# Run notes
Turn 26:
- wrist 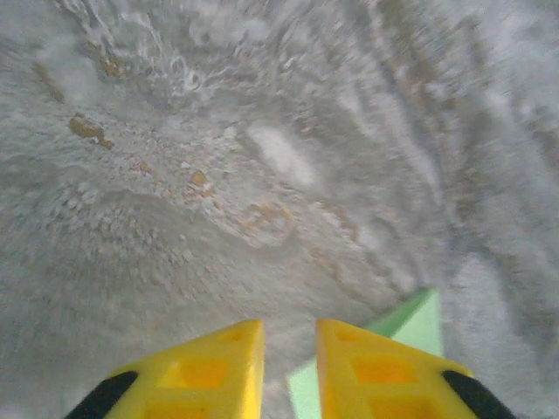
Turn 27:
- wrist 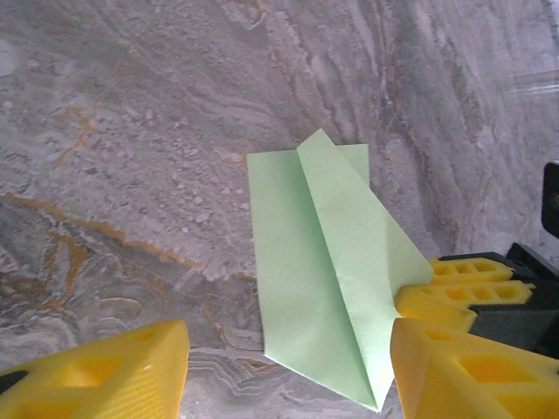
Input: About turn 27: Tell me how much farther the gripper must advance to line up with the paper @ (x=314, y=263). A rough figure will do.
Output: 10 centimetres.
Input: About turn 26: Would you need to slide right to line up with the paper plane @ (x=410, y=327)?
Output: Yes.
